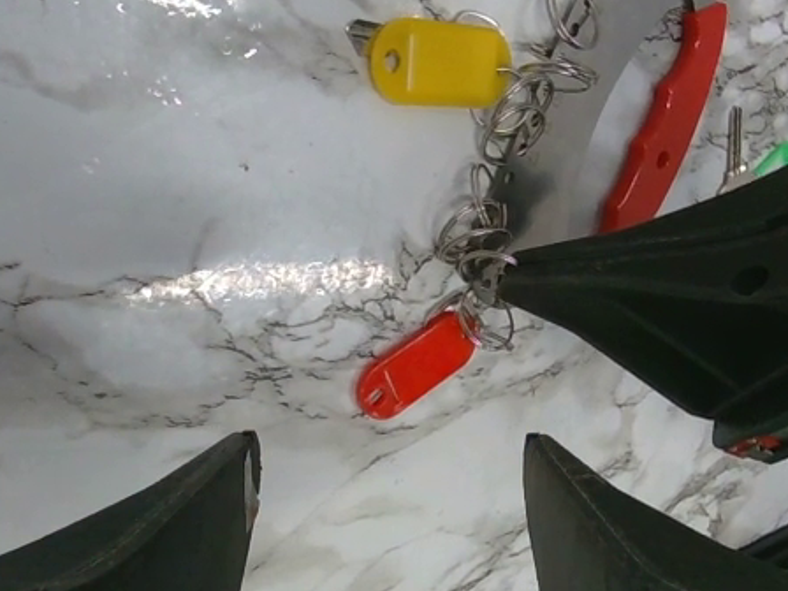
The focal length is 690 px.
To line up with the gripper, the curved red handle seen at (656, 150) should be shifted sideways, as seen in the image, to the left.
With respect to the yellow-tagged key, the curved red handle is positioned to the right in the frame.
